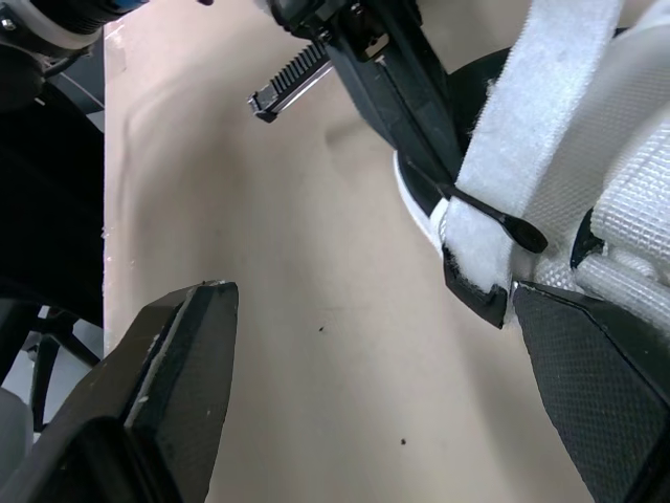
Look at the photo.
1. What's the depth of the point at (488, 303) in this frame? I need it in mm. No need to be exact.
Approx. 111 mm
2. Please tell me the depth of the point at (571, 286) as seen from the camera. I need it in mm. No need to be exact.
Approx. 97 mm
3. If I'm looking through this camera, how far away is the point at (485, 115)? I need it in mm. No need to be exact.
Approx. 94 mm
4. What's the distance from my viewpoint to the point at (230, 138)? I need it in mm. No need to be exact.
Approx. 268 mm
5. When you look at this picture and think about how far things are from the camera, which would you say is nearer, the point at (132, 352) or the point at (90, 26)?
The point at (132, 352)
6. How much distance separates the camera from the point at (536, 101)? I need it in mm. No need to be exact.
Approx. 84 mm
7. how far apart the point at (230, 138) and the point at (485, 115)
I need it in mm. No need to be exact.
Approx. 207 mm
